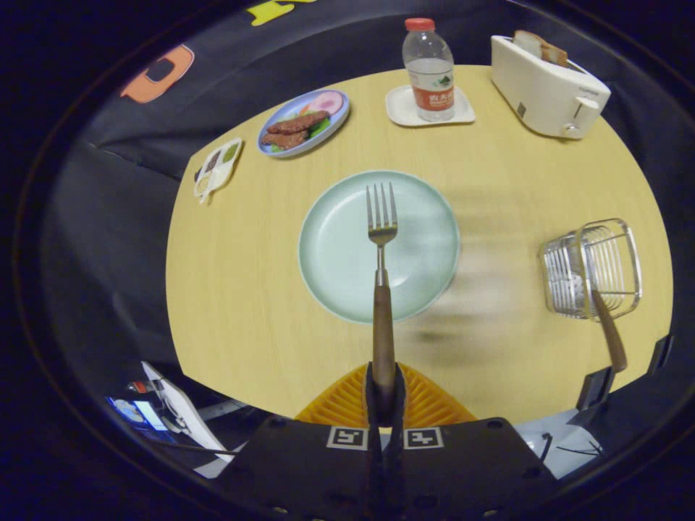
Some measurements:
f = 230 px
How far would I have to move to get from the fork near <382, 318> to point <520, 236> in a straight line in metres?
0.221 m
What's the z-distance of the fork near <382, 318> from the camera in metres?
0.134 m
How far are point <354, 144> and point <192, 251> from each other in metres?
0.458 m
